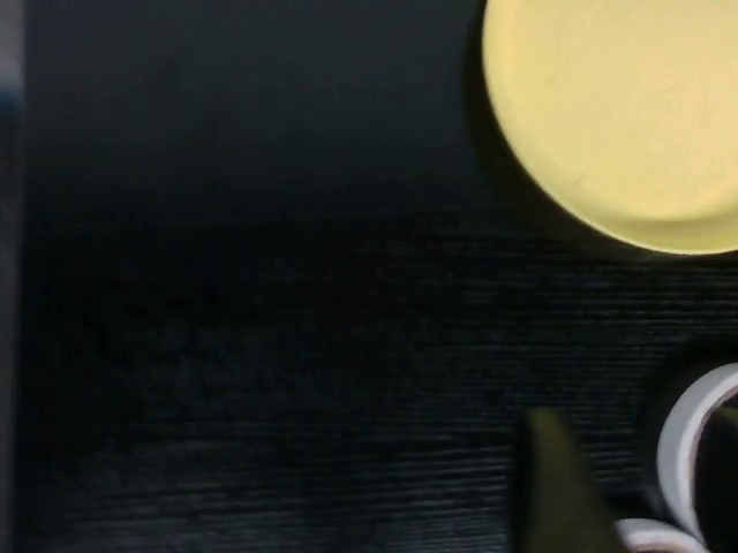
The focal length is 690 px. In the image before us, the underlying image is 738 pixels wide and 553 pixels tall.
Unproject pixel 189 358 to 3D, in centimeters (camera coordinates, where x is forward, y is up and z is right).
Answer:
(32.4, -3.4, -8.1)

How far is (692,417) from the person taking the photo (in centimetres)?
33.0

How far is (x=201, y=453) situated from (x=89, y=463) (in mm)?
49

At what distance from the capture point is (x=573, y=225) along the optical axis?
348 millimetres

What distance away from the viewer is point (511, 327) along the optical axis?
13.39 inches

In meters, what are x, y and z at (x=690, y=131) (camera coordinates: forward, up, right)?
(0.361, 0.079, 0.167)

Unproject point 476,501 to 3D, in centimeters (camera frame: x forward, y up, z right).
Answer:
(33.0, -10.2, 5.3)

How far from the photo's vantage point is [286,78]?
346 millimetres

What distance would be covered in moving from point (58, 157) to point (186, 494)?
16.8 cm

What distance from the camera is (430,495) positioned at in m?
0.328

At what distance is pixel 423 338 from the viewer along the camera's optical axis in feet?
1.101

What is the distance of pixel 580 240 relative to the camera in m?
0.348

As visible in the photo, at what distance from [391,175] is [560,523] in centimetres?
27.9

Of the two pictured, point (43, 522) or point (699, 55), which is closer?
point (43, 522)

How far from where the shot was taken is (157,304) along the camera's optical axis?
325 millimetres

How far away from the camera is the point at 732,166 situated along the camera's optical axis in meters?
0.368

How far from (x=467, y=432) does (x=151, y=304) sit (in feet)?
0.527

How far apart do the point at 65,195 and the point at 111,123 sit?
4.1cm

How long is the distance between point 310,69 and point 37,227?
0.150 metres
